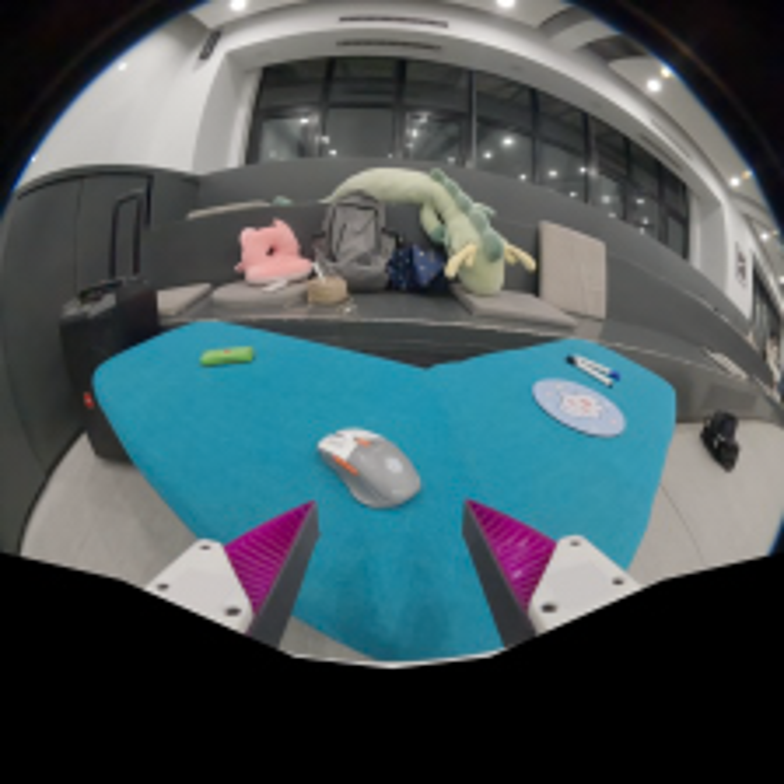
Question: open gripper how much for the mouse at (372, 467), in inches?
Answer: I'd estimate 2.4 in.

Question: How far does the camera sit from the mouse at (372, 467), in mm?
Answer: Its depth is about 294 mm.

